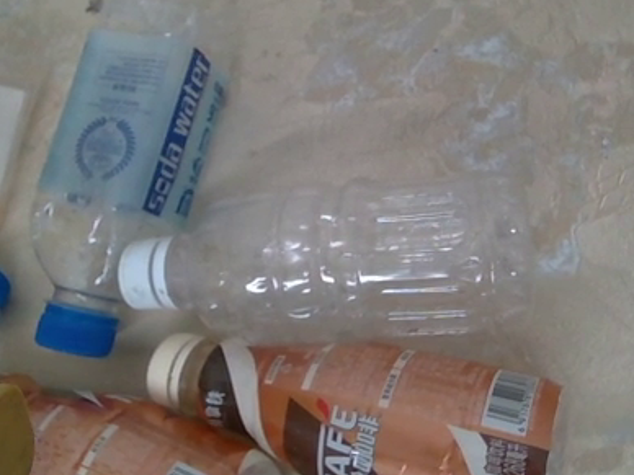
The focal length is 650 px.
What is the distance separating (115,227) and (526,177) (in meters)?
0.18

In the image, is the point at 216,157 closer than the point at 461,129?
No

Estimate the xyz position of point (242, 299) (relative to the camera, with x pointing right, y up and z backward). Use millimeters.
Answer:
(-28, -23, -245)

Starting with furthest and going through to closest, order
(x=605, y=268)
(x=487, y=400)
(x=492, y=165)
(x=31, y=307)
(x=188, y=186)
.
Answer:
(x=31, y=307) → (x=188, y=186) → (x=492, y=165) → (x=605, y=268) → (x=487, y=400)

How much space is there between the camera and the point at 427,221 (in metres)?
0.22

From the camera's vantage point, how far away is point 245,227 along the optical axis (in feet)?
0.81

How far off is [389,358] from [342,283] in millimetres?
32

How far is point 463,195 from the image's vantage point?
0.22 metres

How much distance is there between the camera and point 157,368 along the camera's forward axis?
274 mm

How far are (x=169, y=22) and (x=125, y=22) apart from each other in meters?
0.02

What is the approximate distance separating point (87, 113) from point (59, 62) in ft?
0.34

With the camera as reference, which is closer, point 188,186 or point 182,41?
point 182,41

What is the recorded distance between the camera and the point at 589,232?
264mm

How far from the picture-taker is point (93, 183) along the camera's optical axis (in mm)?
273

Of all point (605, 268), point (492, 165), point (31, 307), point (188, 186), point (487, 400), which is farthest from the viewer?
point (31, 307)

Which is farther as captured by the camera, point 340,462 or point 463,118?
point 463,118

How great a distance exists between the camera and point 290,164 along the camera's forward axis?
30.9 cm

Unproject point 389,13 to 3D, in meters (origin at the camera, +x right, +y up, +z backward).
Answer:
(0.036, 0.111, -0.309)

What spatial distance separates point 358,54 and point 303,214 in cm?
11.0

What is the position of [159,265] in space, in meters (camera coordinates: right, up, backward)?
(-0.063, -0.011, -0.265)

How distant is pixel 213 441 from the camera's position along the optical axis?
0.818 ft

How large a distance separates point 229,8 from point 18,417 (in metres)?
0.28

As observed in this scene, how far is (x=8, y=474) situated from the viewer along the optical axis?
9.5cm
